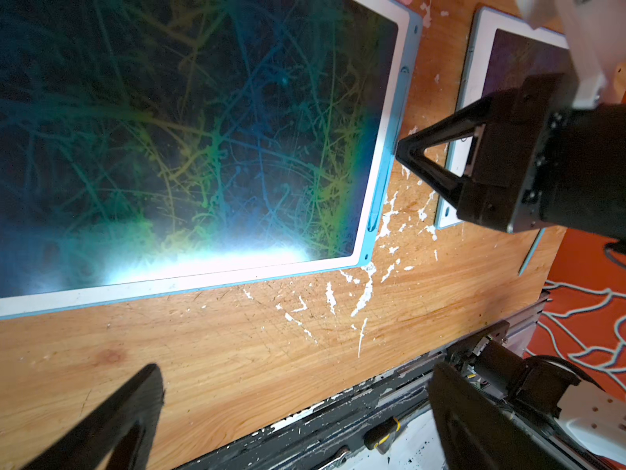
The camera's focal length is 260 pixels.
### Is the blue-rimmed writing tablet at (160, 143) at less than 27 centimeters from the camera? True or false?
true

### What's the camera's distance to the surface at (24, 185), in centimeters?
approx. 10.8 centimeters

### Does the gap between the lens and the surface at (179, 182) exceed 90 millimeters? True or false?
true

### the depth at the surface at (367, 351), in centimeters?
approx. 31.3 centimeters

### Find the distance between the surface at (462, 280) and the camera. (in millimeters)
approx. 384 millimeters

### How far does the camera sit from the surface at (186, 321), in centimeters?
approx. 17.5 centimeters

